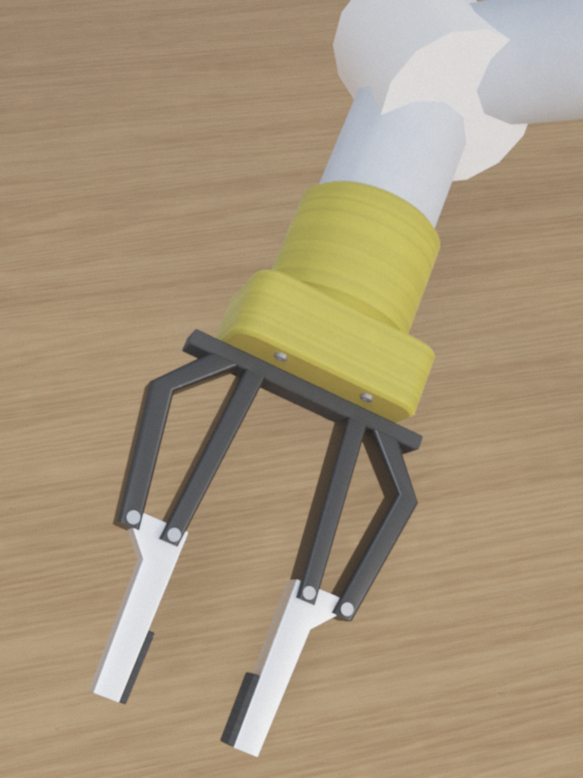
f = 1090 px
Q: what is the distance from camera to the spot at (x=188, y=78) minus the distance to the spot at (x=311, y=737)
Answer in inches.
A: 19.5 inches
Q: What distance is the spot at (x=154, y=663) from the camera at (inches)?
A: 19.5 inches
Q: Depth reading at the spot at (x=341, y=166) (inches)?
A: 16.1 inches
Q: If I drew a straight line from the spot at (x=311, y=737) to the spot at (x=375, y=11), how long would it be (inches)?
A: 11.9 inches
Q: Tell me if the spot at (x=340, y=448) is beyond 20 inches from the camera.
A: no
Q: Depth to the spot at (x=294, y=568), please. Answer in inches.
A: 15.4 inches
